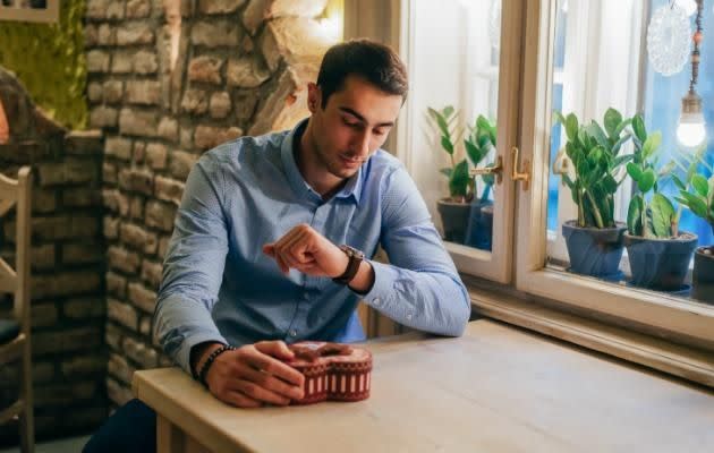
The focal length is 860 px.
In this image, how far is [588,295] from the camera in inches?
76.2

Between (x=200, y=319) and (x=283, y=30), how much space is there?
107 cm

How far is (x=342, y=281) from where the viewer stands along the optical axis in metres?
1.83

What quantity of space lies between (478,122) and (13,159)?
202cm

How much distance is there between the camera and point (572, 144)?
2029 millimetres

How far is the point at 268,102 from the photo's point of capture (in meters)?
2.48

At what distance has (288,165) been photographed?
2018 millimetres

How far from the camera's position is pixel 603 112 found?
2.01 metres

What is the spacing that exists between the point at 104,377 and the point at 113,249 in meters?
0.59

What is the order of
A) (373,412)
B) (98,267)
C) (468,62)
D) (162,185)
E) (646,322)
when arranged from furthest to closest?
(98,267), (162,185), (468,62), (646,322), (373,412)

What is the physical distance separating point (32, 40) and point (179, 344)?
2291mm

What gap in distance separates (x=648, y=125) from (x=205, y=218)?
39.9 inches

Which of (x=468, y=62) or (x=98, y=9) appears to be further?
(x=98, y=9)

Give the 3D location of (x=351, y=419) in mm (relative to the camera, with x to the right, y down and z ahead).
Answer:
(-9, 322, 1433)

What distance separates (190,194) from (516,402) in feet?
2.88

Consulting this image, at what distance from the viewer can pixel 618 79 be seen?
1.99 m

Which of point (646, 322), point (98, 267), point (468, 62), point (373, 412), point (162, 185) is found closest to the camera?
point (373, 412)

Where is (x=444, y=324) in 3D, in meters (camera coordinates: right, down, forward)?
(0.20, 0.22, 1.92)

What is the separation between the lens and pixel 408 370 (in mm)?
1700

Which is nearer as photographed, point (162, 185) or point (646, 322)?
point (646, 322)

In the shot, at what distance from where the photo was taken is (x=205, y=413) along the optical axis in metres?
1.44

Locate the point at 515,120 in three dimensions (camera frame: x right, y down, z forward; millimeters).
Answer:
(383, -257, 2084)

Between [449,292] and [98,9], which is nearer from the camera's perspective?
[449,292]
